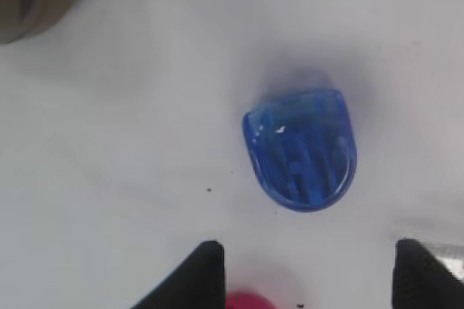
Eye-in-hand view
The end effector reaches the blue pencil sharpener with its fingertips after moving 3mm left, 21mm up and 44mm forward.
